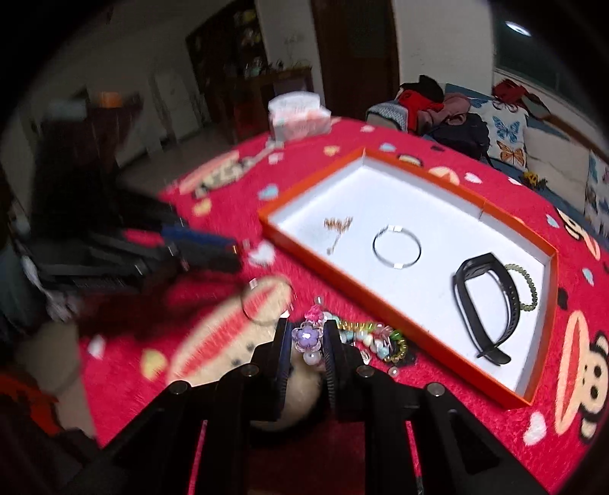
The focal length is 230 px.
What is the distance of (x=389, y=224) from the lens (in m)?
0.240

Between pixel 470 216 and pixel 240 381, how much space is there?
293 mm

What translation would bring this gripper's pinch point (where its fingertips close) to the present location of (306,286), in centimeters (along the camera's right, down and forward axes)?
(0.0, -1.6, 7.9)

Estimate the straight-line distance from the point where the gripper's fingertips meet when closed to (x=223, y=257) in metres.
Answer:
0.074

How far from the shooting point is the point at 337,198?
0.916ft

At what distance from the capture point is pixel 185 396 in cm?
6.1

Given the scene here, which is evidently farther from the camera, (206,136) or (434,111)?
(206,136)

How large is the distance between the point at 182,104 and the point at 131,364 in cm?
450.3

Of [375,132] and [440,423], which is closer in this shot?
[440,423]

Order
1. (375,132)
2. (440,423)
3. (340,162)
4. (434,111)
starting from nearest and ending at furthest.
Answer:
(440,423) → (340,162) → (375,132) → (434,111)

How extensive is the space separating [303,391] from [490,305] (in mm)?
180

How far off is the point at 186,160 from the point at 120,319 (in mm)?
2985

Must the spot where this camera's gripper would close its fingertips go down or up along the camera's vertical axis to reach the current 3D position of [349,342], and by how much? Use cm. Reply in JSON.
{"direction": "down", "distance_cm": 2.3}

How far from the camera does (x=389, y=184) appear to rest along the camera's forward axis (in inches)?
11.26

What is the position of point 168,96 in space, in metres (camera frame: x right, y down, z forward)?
(-2.323, -2.825, 2.688)

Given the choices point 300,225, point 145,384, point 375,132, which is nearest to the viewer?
point 145,384

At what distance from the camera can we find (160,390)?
0.507 ft

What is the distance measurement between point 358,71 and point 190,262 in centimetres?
247.5

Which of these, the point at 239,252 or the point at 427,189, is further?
the point at 427,189

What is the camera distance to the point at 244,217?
0.289 metres

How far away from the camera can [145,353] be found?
0.590ft

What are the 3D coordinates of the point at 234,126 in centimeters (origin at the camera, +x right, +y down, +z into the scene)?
(-85.4, -164.1, 237.9)

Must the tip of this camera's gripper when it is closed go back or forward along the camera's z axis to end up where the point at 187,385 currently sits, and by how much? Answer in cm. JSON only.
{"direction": "back", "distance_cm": 6.3}

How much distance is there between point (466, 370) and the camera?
12.2 centimetres

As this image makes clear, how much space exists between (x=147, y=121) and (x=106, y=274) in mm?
4629

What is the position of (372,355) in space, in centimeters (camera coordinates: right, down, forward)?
(5.0, 6.8, 15.9)

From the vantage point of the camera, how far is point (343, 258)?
8.69 inches
